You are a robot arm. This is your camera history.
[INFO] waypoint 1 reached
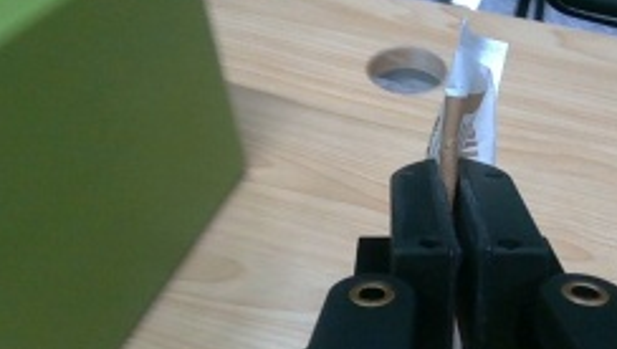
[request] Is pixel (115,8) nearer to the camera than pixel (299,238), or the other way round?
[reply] pixel (115,8)
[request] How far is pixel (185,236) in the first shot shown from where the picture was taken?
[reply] 25.1 cm
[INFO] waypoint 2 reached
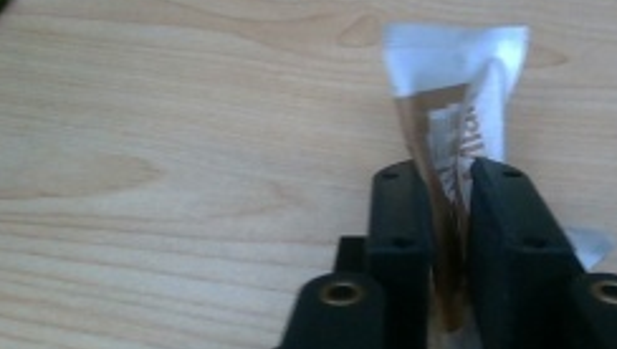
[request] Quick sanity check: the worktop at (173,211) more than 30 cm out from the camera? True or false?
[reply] false
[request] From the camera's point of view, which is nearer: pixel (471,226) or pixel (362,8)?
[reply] pixel (471,226)
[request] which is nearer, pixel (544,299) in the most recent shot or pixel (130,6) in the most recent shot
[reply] pixel (544,299) in the most recent shot
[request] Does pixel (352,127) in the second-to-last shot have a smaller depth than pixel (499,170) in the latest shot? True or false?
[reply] false
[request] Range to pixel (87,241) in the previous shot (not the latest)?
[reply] 19.6 cm
